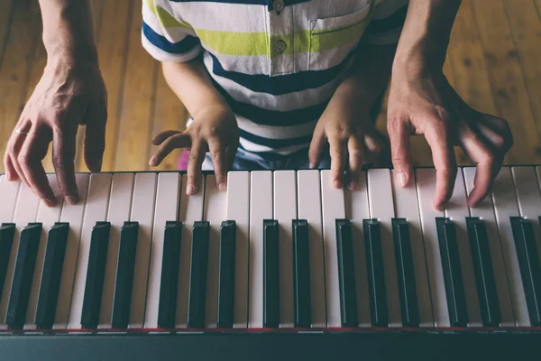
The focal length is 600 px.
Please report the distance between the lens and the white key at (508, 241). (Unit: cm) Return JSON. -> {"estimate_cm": 53.1}
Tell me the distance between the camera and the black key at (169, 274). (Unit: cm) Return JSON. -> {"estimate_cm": 52.0}
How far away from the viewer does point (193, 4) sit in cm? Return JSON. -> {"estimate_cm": 58.8}
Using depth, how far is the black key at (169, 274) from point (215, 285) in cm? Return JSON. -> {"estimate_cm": 4.1}
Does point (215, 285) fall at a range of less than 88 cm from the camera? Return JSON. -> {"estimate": true}
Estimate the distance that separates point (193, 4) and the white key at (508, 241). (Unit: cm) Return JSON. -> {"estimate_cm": 37.1}
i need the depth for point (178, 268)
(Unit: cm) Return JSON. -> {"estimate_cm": 52.8}
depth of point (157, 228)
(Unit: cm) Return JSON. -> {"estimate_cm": 54.2}
